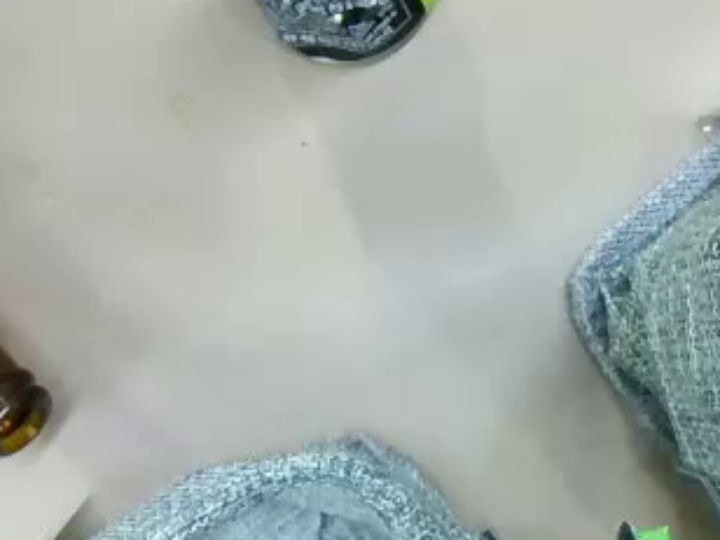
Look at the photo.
**Question:** Is the point at (97, 337) nearer than 10 centimeters to the camera or not?
a) Yes b) No
**Answer:** b

**Question:** Is the point at (354, 482) farther from the camera than the point at (281, 391), or is it the other way around?
a) the point at (281, 391) b) the point at (354, 482)
**Answer:** a

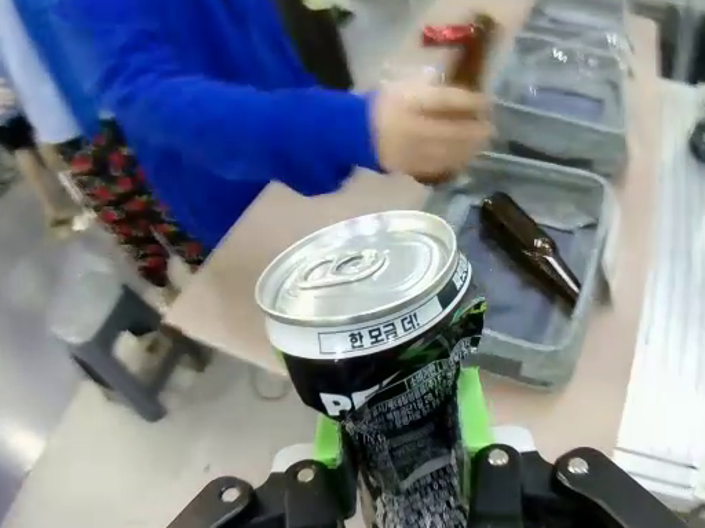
**Question:** Is the point at (545, 91) nearer than 200 centimeters to the camera or not?
a) Yes b) No
**Answer:** a

**Question:** Is the point at (386, 501) farther from the camera than the point at (50, 512), or is it the other way around?
a) the point at (386, 501) b) the point at (50, 512)
**Answer:** b

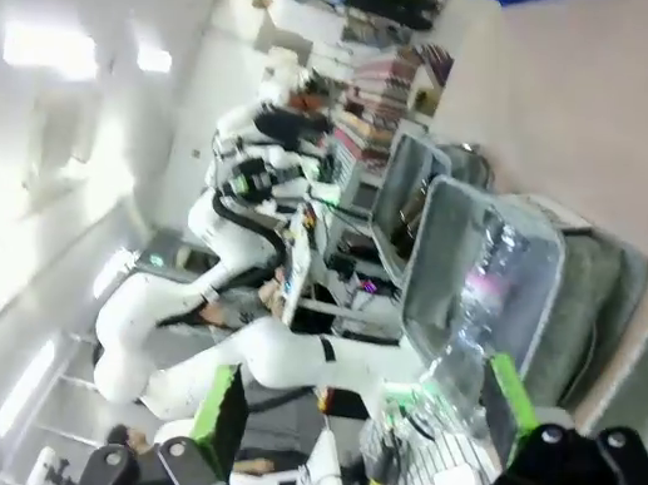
**Question:** Is the point at (226, 10) nearer than 870 centimeters to the camera or not?
a) No b) Yes
**Answer:** b

**Question:** Is the point at (102, 256) farther from the camera than the point at (367, 138), or is it the other way around?
a) the point at (367, 138) b) the point at (102, 256)
**Answer:** b

